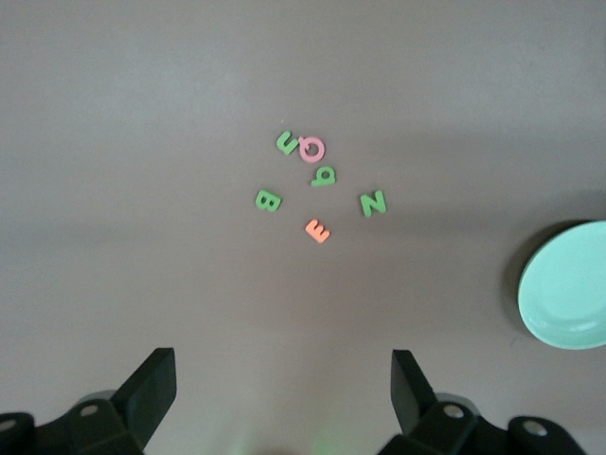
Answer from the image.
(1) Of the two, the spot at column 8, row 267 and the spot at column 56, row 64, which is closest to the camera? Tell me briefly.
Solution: It looks like the spot at column 56, row 64 is nearer.
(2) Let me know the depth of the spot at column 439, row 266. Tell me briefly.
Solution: Roughly 53.9 centimeters.
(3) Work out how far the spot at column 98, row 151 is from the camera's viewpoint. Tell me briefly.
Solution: I'd estimate 49.8 centimeters.
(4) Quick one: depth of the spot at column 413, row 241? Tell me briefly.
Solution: The spot at column 413, row 241 sits about 52.7 centimeters away.
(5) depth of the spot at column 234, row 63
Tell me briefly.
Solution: Roughly 46.2 centimeters.
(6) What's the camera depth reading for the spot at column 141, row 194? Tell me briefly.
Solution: Roughly 51.5 centimeters.
